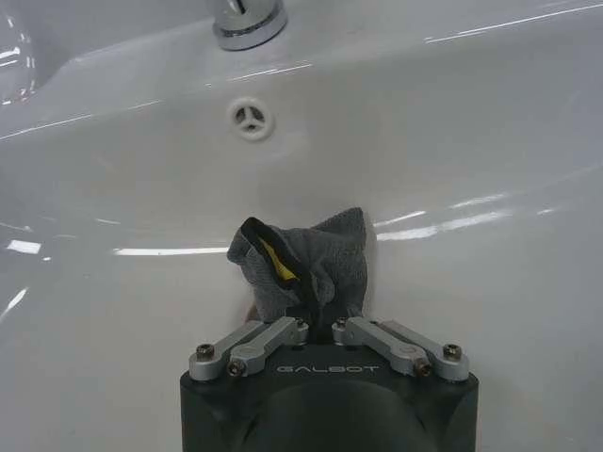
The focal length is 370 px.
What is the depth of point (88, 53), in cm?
30.5
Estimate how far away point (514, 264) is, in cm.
21.4
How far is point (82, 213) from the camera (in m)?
0.300
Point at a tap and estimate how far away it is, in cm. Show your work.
Pixel: (250, 19)
Endpoints: (213, 25), (285, 25)
Size in pixels = 285 - 213 = 72 px
Real size ≈ 4.8 cm
Depth = focal length * real size / size in pixels = 370 * 4.8 / 72 = 24.7 cm
